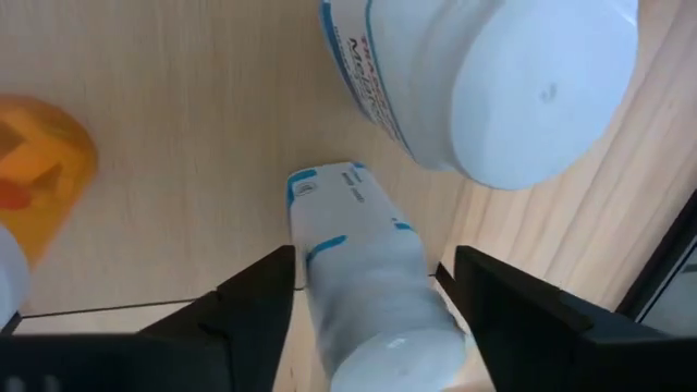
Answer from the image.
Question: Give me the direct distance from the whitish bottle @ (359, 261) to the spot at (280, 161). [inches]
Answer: That's roughly 2.5 in.

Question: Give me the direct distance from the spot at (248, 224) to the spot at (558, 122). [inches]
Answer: That's roughly 4.8 in.

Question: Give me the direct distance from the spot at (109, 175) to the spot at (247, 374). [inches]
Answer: That's roughly 3.9 in.

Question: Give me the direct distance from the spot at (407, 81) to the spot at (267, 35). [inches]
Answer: That's roughly 2.8 in.

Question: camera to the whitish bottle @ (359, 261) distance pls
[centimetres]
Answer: It's roughly 9.6 cm from the lens.

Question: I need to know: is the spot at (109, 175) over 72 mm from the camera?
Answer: yes

